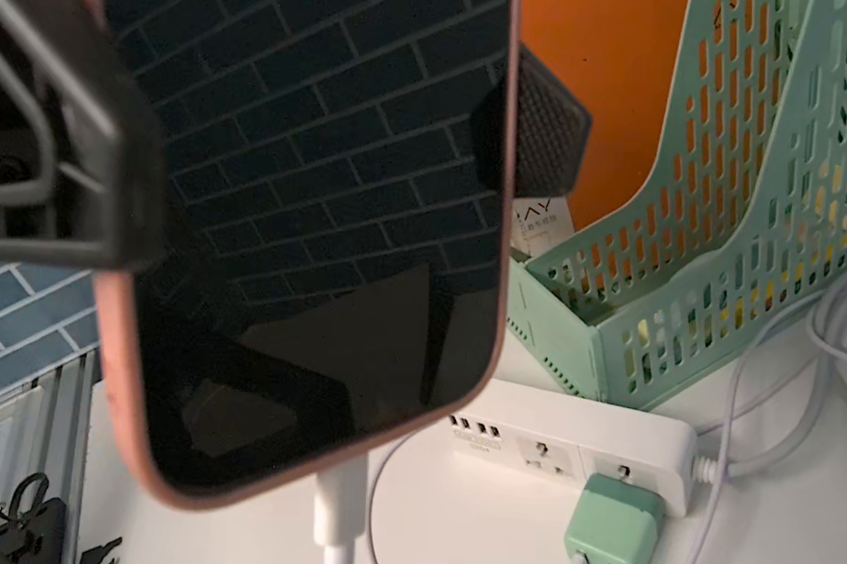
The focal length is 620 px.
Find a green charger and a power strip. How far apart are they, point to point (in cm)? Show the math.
Green charger: at (618, 517), depth ≈ 34.0 cm
Power strip: at (545, 433), depth ≈ 37.1 cm
Offset across the image ≈ 4.8 cm
Depth offset = 37.1 − 34.0 = 3.1 cm
Distance = √(offset across the image² + depth offset²) = √(4.8² + 3.1²) = 5.7 cm
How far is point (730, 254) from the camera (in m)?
0.38
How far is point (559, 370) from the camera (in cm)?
44.0
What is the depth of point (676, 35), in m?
0.42
